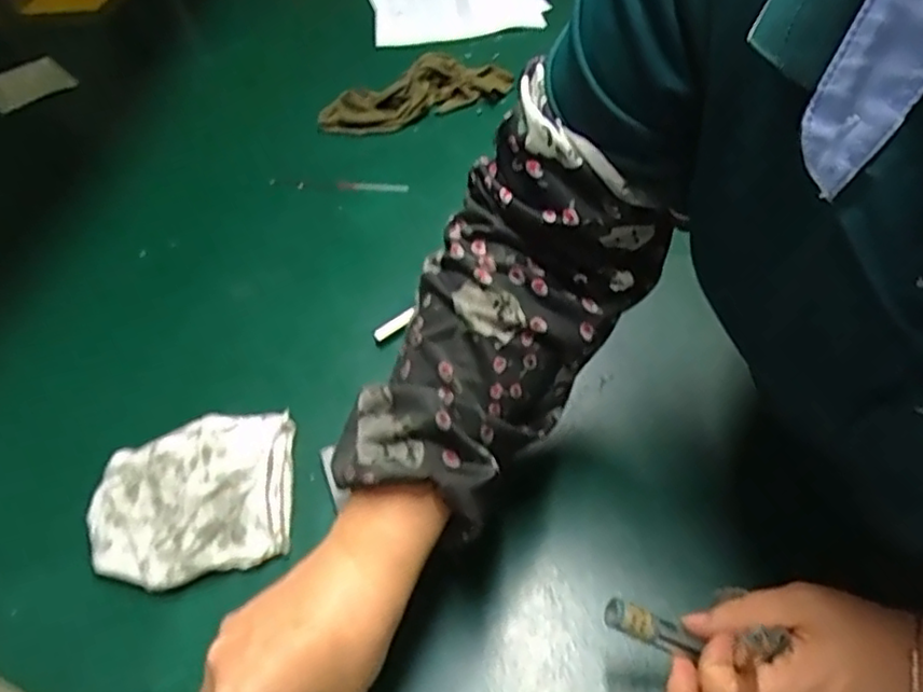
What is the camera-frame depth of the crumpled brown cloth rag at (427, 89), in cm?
73.7
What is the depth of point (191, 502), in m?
0.40
